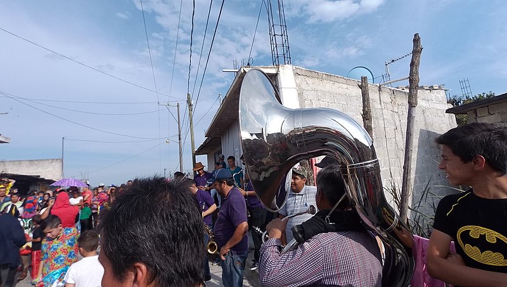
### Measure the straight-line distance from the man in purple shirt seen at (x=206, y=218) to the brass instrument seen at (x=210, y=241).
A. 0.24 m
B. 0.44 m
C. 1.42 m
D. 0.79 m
D.

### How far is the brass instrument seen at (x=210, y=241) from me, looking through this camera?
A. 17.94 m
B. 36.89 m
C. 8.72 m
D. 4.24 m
D.

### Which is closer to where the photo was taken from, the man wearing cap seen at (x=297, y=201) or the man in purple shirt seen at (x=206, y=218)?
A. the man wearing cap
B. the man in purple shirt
A.

